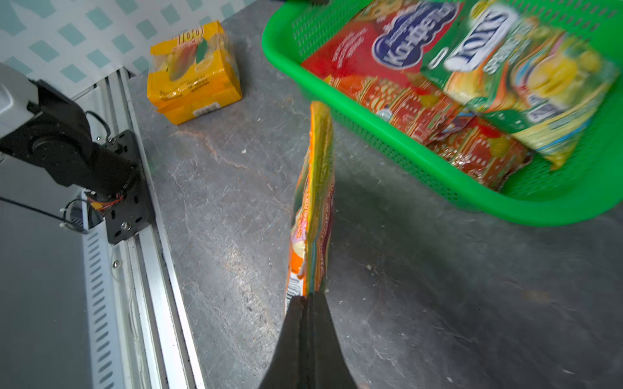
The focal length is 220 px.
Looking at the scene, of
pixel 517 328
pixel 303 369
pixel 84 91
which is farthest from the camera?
pixel 84 91

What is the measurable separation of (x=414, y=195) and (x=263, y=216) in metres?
0.195

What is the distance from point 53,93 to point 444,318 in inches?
19.72

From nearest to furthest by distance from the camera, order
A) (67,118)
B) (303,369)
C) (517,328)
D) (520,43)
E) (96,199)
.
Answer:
1. (303,369)
2. (517,328)
3. (520,43)
4. (67,118)
5. (96,199)

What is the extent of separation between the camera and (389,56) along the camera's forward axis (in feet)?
0.932

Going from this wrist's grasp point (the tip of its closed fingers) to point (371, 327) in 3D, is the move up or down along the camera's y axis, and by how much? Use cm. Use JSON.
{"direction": "down", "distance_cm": 8.2}

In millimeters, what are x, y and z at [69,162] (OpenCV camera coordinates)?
(-292, -31, 268)

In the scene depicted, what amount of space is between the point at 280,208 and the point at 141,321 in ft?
0.715

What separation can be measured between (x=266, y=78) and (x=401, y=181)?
29.2 centimetres

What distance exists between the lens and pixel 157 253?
306mm

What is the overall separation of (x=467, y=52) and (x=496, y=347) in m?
0.290

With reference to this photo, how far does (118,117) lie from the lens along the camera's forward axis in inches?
17.31

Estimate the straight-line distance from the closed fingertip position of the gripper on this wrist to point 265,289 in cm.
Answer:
18.1

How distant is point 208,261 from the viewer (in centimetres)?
28.6

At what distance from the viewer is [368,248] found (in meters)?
0.254

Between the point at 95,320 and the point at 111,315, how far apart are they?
24 mm

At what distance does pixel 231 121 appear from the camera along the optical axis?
1.229 feet

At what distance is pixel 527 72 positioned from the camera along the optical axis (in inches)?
8.99

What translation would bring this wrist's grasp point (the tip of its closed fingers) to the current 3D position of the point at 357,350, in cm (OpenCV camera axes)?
(5.0, 10.1, 12.4)

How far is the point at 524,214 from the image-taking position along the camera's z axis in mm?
170

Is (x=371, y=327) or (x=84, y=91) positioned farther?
(x=84, y=91)

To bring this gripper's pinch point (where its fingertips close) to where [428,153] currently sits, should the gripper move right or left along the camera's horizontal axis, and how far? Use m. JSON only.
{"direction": "right", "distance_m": 0.109}

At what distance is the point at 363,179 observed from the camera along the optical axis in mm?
287

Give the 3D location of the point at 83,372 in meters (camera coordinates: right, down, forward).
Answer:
(-0.267, 0.205, 0.260)

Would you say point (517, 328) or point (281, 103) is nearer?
point (517, 328)

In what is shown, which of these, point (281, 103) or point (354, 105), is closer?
point (354, 105)

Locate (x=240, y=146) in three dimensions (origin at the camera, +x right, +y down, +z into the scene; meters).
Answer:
(-0.106, -0.064, 0.350)
